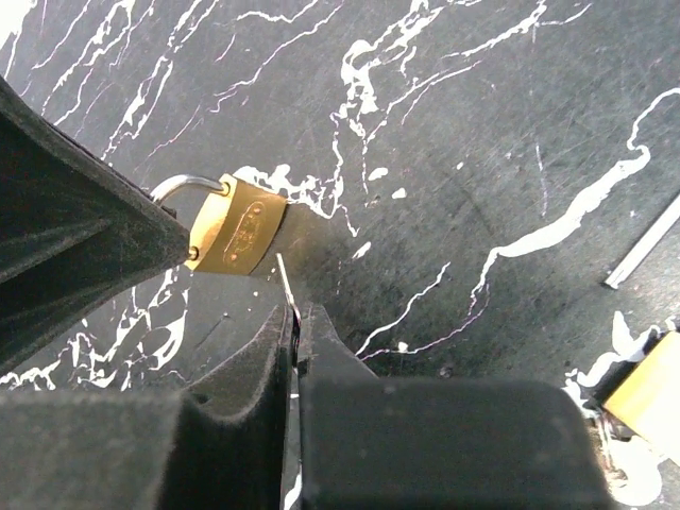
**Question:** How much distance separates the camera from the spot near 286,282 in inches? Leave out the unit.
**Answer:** 7.1

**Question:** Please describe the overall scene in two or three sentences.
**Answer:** The photo shows a dark, marble-patterned surface with white veins, viewed from above. A brass padlock is beside the tip of a black, tapered part on the left, and dark gripper parts with a thin metallic piece between them occupy the bottom. A slim, light-coloured rod and part of a yellow block-like object are visible on the right.

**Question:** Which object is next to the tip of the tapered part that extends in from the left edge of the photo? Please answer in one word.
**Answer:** Padlock

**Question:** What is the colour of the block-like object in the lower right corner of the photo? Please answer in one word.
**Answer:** Yellow

